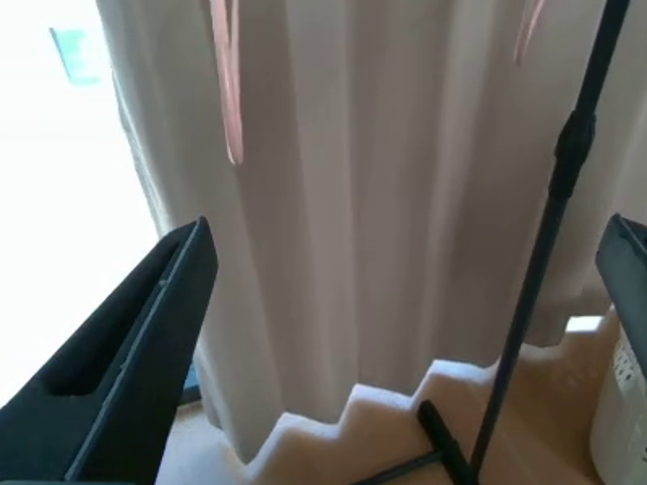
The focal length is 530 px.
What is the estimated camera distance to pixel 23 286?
992 millimetres

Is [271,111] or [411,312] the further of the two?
[411,312]

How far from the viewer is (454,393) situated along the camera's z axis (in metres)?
1.232

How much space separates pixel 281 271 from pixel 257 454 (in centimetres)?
52.4

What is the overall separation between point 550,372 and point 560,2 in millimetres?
908

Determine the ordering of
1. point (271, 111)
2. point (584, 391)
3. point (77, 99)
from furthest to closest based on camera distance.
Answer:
1. point (584, 391)
2. point (77, 99)
3. point (271, 111)

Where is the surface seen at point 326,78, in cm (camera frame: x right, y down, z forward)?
(0.6, -19.6, 63.9)

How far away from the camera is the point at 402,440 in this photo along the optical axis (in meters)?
1.149

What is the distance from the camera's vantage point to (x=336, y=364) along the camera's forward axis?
1001 millimetres

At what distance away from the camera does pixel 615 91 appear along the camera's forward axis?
817 millimetres

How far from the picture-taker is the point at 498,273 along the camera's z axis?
1.029 meters

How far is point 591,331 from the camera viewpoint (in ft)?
4.442

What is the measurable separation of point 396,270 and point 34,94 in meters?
0.616

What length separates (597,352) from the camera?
1305mm

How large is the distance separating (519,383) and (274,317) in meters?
0.694

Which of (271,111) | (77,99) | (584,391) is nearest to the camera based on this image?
(271,111)

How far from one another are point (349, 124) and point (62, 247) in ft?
1.923

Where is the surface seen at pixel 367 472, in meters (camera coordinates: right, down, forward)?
(0.094, 0.491, 1.101)

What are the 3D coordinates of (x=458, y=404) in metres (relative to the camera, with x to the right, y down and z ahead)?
(0.319, 0.384, 1.210)

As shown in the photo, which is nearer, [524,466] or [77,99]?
[77,99]

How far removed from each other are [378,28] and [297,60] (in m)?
0.108

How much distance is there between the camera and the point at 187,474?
1107 millimetres
